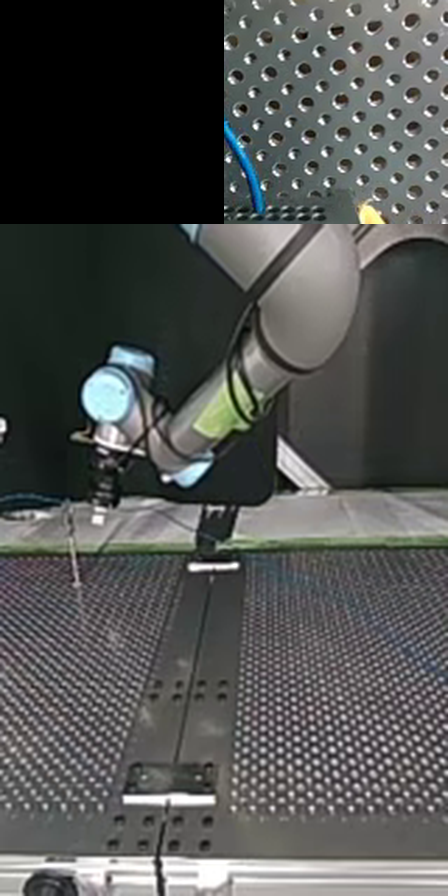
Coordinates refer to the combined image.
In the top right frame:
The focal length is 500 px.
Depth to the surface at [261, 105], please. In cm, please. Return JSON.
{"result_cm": 29.6}

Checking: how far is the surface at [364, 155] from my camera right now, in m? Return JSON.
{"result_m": 0.305}

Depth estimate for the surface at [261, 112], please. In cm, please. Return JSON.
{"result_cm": 29.7}

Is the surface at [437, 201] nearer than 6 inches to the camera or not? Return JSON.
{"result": false}

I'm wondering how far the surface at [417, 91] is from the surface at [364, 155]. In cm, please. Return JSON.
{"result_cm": 4.7}

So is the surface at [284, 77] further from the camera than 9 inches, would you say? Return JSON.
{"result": true}

